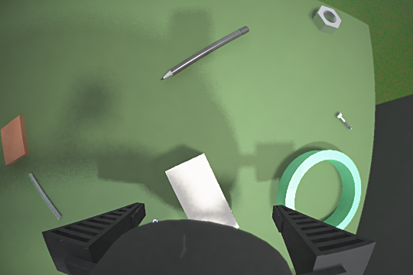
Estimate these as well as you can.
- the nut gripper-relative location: Right: 13.6 cm; up: 18.7 cm; forward: 8.4 cm.
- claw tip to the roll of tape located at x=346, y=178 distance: 15.9 cm.
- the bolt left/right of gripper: Right.
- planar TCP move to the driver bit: Left: 19.9 cm; down: 1.9 cm.
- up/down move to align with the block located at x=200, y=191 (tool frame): Up: 1.3 cm.
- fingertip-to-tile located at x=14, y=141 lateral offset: Left: 25.7 cm.
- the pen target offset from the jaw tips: Left: 0.6 cm; up: 13.4 cm; forward: 7.1 cm.
